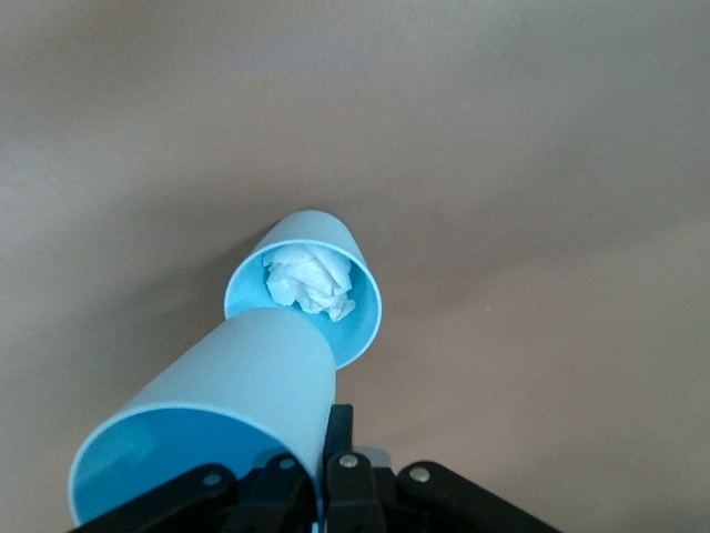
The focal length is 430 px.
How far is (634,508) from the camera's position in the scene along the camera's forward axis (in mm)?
401

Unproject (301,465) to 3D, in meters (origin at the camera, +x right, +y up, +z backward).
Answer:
(-0.015, -0.053, -0.115)

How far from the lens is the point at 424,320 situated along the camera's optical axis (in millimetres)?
302

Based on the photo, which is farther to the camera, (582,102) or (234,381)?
(582,102)

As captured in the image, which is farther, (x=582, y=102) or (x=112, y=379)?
(x=112, y=379)

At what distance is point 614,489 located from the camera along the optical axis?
38.8 centimetres

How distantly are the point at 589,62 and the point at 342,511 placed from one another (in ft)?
0.85

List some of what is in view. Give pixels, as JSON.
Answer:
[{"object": "held cup", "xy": [223, 422]}, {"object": "paper-filled cup", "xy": [353, 322]}]

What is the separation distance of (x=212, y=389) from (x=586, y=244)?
10.14 inches

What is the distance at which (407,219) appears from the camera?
10.67 inches

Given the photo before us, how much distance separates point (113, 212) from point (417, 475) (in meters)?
0.24

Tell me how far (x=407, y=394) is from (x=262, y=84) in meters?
0.24

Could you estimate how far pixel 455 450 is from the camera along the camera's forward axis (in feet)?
1.17

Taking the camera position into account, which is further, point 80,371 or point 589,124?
point 80,371

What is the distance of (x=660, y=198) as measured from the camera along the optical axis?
27.2 cm

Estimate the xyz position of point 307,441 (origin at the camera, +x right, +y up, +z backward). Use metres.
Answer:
(-0.014, -0.049, -0.121)

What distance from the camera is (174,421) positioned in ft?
0.55

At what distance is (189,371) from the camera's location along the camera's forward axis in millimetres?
131
